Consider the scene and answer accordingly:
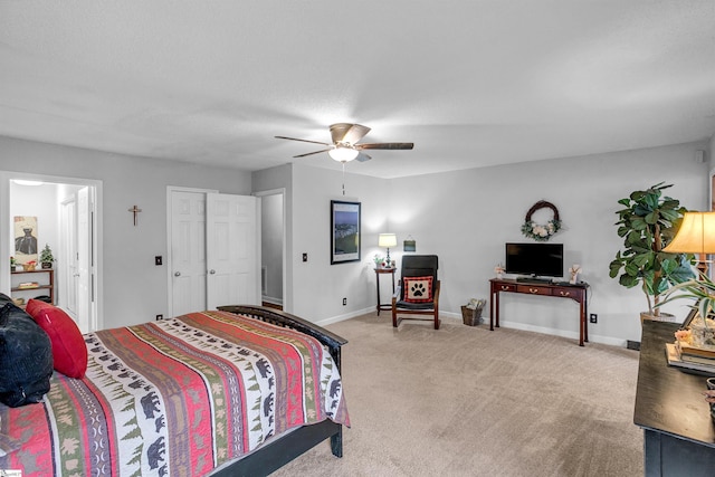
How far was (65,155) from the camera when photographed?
3.92 m

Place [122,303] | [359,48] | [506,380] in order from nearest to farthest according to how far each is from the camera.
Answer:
[359,48]
[506,380]
[122,303]

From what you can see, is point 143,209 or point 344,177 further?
point 344,177

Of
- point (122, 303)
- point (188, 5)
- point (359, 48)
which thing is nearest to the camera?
point (188, 5)

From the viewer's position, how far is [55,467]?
125 centimetres

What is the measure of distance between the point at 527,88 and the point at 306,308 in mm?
3825

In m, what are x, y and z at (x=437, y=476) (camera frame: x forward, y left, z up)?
(2.07, -0.46, -1.36)

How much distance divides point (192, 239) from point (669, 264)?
5.40m

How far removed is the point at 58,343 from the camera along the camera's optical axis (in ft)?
5.57

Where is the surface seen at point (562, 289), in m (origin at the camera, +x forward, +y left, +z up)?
(4.40, -2.49, -0.62)

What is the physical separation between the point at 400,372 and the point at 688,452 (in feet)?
8.47

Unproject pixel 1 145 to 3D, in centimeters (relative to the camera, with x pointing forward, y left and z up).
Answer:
(355, 348, 91)

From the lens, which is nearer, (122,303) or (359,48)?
(359,48)

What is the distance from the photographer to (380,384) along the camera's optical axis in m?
3.28

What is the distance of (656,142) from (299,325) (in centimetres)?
421

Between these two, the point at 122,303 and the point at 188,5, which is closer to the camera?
the point at 188,5

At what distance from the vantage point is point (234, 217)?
521cm

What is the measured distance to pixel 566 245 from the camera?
471 centimetres

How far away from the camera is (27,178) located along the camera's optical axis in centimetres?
369

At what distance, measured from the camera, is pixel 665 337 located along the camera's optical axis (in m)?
2.16

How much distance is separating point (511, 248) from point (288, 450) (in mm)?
4075

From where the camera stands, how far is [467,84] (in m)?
2.38

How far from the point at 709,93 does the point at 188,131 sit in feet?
13.7
